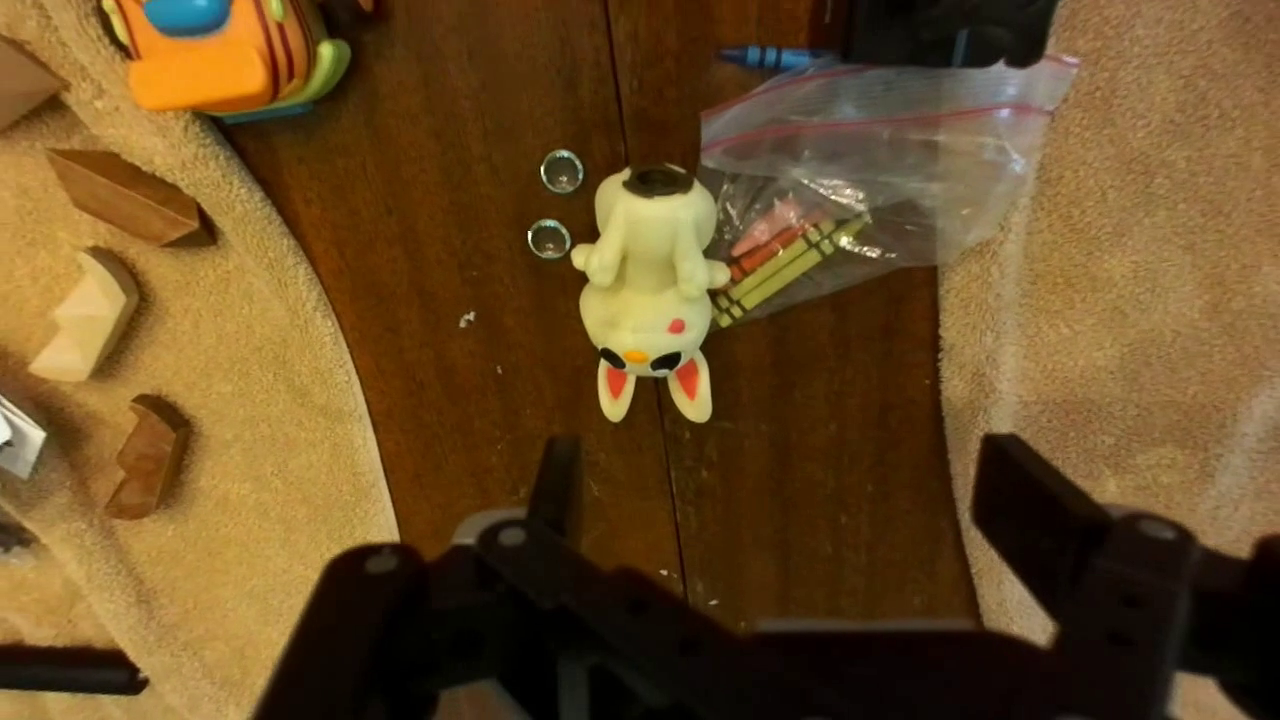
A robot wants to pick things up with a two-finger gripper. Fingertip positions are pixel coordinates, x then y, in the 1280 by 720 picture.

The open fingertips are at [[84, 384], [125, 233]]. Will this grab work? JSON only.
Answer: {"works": true}

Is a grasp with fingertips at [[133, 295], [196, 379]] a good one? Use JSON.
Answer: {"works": false, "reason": "finger_hits_object"}

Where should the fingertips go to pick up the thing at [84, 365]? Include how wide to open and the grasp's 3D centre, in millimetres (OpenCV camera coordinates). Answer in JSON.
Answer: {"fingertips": [[51, 287], [150, 341]], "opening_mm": 47, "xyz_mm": [-261, -25, 352]}

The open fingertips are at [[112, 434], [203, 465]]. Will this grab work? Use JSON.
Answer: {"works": true}

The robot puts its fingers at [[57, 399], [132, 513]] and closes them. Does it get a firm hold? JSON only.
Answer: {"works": false, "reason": "slips"}

